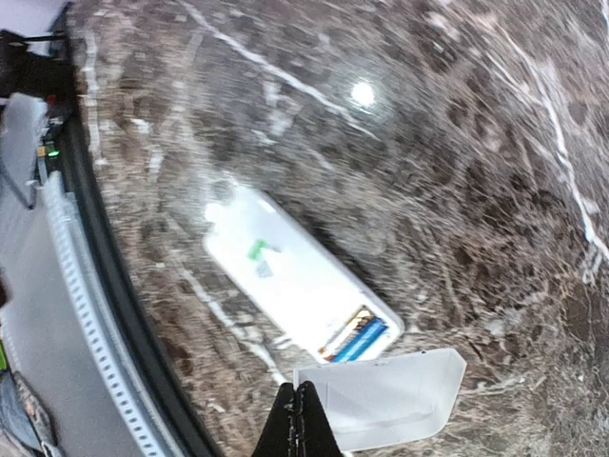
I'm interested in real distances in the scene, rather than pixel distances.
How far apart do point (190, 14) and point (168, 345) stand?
1.027 ft

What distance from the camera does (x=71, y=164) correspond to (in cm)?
33.1

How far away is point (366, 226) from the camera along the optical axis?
19.7 centimetres

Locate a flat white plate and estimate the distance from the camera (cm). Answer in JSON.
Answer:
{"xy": [390, 395], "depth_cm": 9.6}

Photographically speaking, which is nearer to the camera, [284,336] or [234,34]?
[284,336]

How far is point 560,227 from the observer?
15.0 centimetres

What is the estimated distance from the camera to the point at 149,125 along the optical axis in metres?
0.274

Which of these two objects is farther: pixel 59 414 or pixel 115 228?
pixel 59 414

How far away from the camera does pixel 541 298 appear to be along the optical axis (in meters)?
0.153

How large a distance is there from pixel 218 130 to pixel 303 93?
73 mm

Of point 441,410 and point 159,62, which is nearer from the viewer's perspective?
point 441,410

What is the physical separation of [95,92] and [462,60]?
0.383 meters

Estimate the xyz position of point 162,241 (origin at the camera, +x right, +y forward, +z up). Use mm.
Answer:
(-114, 264, -10)

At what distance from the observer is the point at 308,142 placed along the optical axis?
0.213 m

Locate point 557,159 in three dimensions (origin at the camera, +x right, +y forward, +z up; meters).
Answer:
(0.158, 0.150, 0.042)

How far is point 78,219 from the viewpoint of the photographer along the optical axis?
320mm

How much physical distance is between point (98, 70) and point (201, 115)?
0.209 meters

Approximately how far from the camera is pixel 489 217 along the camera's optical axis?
168 mm

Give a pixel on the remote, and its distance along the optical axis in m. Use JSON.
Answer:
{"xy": [285, 271], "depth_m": 0.199}
